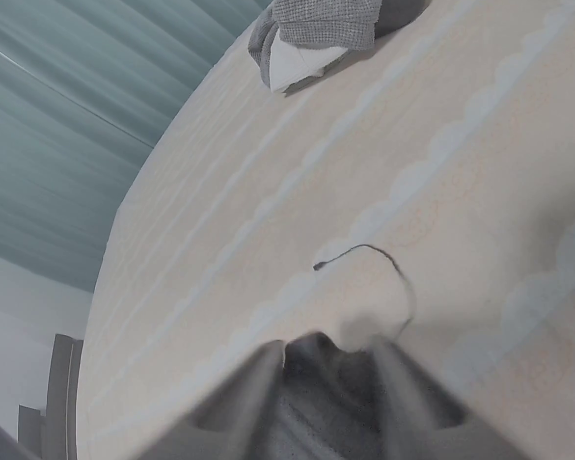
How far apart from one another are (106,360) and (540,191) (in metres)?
0.647

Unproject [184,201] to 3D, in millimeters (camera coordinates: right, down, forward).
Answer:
(-151, -40, 361)

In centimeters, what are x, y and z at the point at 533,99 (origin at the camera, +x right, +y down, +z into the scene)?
(11.3, -5.9, 7.6)

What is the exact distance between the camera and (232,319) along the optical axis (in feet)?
0.581

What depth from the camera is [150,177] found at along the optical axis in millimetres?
770

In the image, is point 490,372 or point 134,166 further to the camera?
point 134,166

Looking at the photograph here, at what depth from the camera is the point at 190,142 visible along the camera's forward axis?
502 mm

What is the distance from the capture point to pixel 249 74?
16.06 inches

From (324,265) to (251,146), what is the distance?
173mm

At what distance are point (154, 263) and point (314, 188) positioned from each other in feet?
1.001

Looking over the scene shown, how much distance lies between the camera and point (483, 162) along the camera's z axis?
0.089m

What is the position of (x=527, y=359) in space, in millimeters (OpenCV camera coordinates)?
(77, 45, 57)

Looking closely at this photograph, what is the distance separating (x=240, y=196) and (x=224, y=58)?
0.835m

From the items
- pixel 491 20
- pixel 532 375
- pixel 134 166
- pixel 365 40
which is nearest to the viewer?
pixel 532 375

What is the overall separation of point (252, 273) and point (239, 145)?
170 millimetres

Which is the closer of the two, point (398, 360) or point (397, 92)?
point (398, 360)

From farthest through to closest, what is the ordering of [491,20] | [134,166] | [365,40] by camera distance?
1. [134,166]
2. [365,40]
3. [491,20]

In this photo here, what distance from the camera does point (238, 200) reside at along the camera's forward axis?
23.6 centimetres

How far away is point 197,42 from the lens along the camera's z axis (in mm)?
1088

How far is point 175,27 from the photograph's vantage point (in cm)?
100.2

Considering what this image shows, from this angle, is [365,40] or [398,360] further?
[365,40]

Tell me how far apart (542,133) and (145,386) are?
0.398m

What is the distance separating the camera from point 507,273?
71 millimetres
